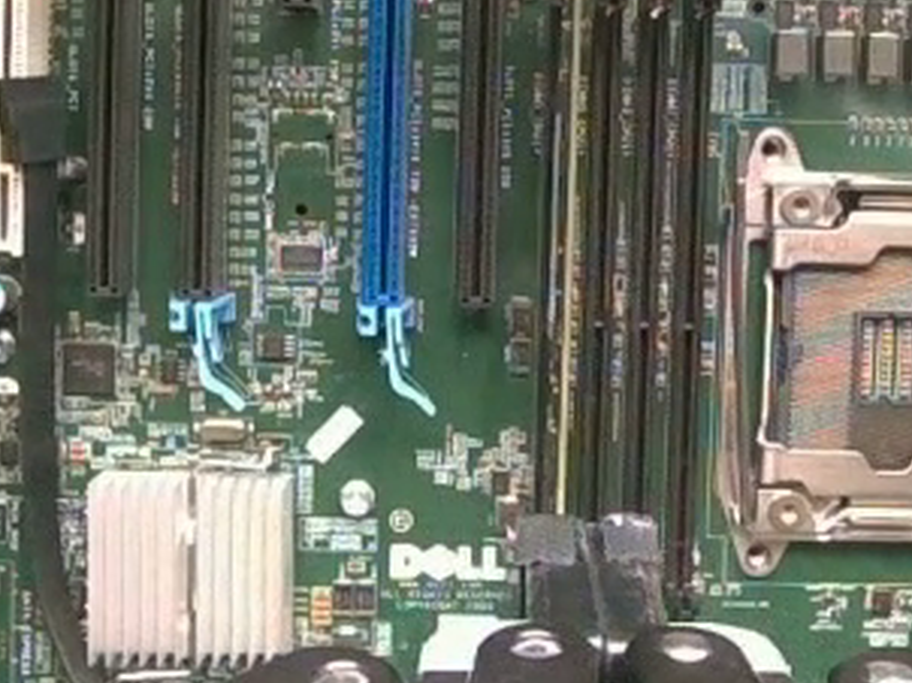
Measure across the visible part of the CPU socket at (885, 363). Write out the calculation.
True size: about 8.4 cm
Edge pixels: (883, 541), (888, 175)
Size in pixels = sqrt((888 - 883)^2 + (541 - 175)^2) = 366 px
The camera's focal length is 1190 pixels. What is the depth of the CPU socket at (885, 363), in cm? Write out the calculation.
Depth = focal length * true size / size in pixels = 1190 * 8.4 / 366 = 27.3 cm
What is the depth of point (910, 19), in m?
0.276
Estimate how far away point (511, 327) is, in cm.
27.5
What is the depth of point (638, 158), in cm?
27.3
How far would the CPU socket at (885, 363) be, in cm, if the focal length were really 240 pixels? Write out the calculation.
Depth = focal length * true size / size in pixels = 240 * 8.4 / 366 = 5.5 cm
